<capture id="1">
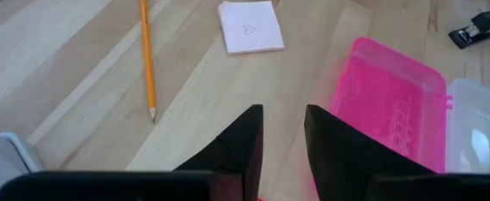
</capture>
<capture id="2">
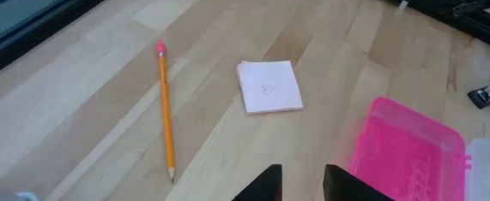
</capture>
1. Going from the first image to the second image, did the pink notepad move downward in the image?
yes
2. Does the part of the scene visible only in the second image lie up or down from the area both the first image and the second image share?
up
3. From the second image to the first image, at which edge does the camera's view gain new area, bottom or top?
bottom
